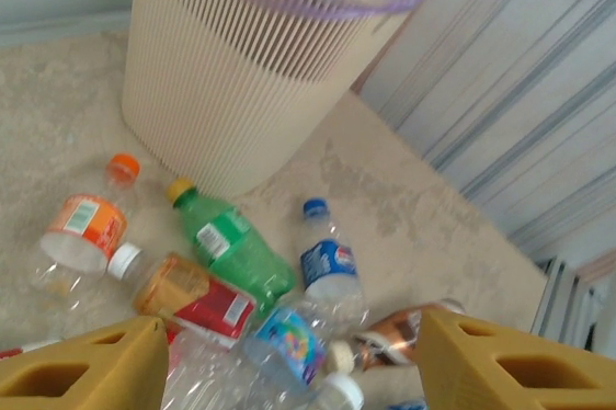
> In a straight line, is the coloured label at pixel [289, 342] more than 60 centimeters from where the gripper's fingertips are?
No.
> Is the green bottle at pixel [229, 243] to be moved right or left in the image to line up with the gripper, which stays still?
right
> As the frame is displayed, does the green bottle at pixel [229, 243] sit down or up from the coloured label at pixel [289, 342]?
up
